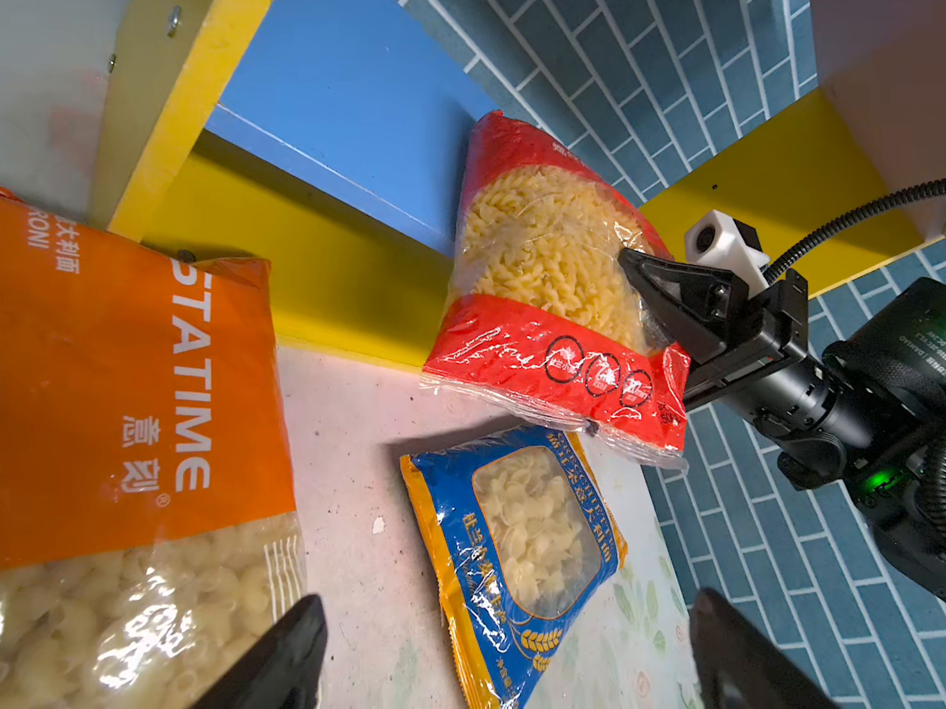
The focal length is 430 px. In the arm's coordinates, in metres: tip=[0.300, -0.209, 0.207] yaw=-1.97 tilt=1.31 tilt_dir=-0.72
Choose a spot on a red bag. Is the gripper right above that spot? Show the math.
Red bag: at (550, 339)
Going straight down, the gripper lands at: (187, 678)
Offset right in the picture ≈ 0.056 m
Offset up in the picture ≈ 0.122 m
Picture right, in the arm's axes = (cos(yaw), sin(yaw)) = (cos(-1.97), sin(-1.97)) = (-0.389, -0.921)
Picture up, in the arm's axes = (-sin(yaw), cos(yaw)) = (0.921, -0.389)
Move = offset right × picture right + offset up × picture up = 0.056 × (-0.389, -0.921) + 0.122 × (0.921, -0.389) = (0.091, -0.099) m
Goal = tip + move = (0.300, -0.209) + (0.091, -0.099) = (0.391, -0.308) m
Length of the move = √(0.091² + (-0.099)²) = 0.134 m
Lined up (within 0.02 m)? 0.134 ≥ 0.02, so no
